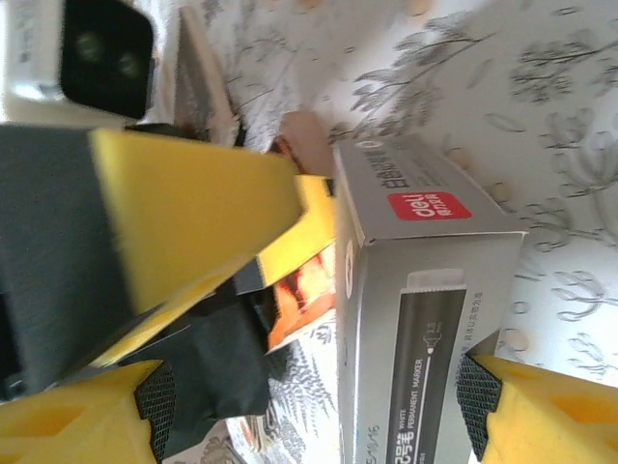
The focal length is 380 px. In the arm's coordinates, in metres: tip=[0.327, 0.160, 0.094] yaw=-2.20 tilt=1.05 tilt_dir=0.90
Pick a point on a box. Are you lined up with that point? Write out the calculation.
Box: pixel (414, 319)
Spot straight below the gripper: (353, 358)
Error right in the image ≈ 0.013 m
Error up in the image ≈ 0.018 m
Image right, in the arm's axes = (cos(yaw), sin(yaw)) = (cos(-2.20), sin(-2.20)) = (-0.589, -0.808)
Image up, in the arm's axes = (-sin(yaw), cos(yaw)) = (0.808, -0.589)
Move = error right × image right + error up × image up = 0.013 × (-0.589, -0.808) + 0.018 × (0.808, -0.589) = (0.007, -0.021) m
Goal = tip + move = (0.327, 0.160) + (0.007, -0.021) = (0.334, 0.139) m
Distance to move = √(0.007² + (-0.021)²) = 0.022 m
Lined up (within 0.02 m)? 0.022 ≥ 0.02, so no
